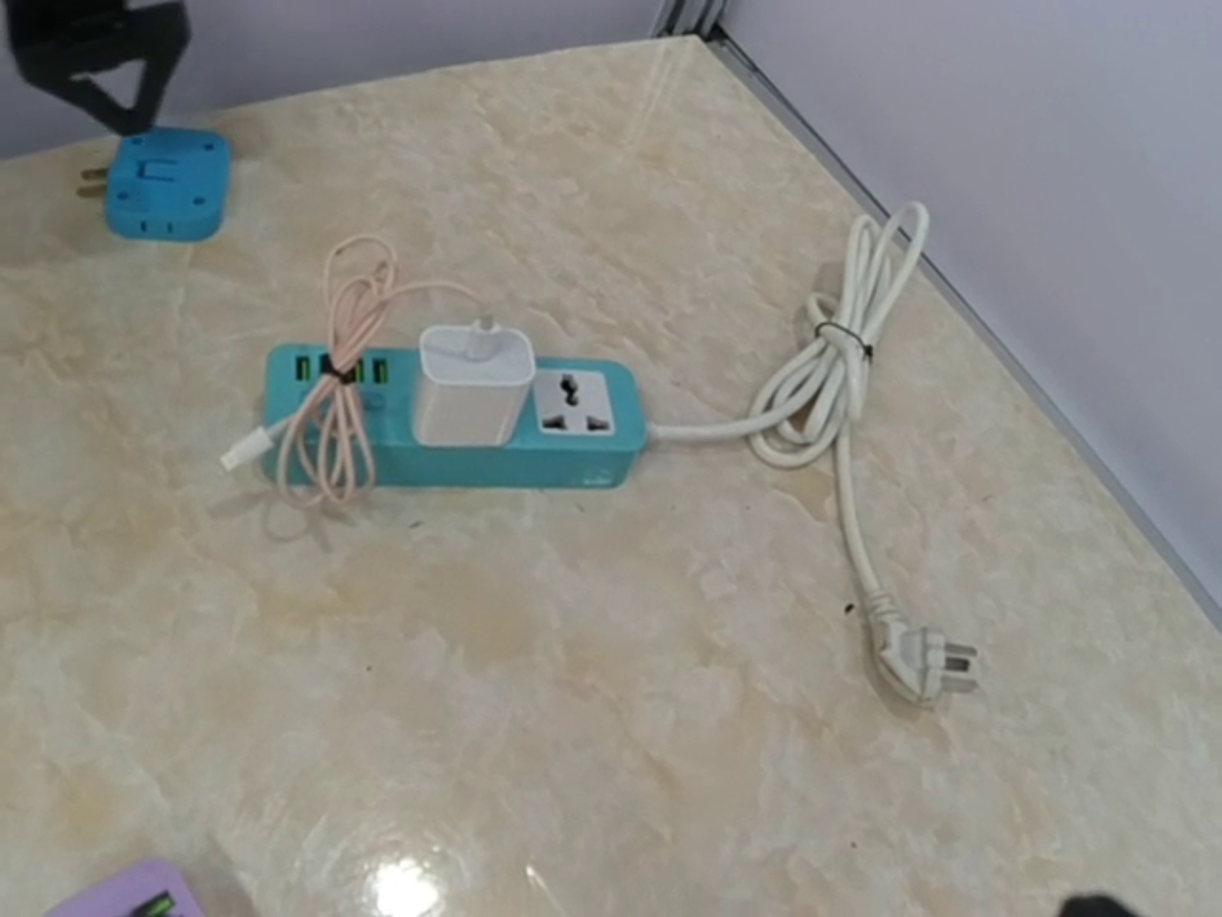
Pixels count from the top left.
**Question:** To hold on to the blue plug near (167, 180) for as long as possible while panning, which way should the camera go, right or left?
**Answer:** left

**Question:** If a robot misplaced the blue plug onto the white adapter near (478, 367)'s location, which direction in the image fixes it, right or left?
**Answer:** left

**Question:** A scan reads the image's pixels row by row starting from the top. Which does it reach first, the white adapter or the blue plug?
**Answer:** the blue plug

